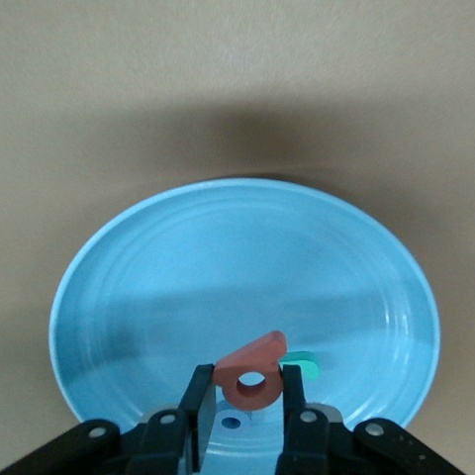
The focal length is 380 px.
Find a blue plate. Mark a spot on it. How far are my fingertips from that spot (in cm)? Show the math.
Where the fingertips would meet: at (247, 386), depth ≈ 16.4 cm
Blue plate: at (214, 264), depth ≈ 19.8 cm
Ahead = object depth - fingertip depth = 19.8 - 16.4 = 3.4 cm
Right of the fingertips ≈ -1.9 cm
Down from the fingertips ≈ -5.0 cm
Total distance = √(ahead² + right² + down²) = √(3.4² + (-1.9)² + (-5.0)²) = 6.3 cm
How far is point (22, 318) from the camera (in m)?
0.211
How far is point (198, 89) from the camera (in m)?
0.171
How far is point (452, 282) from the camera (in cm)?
21.3
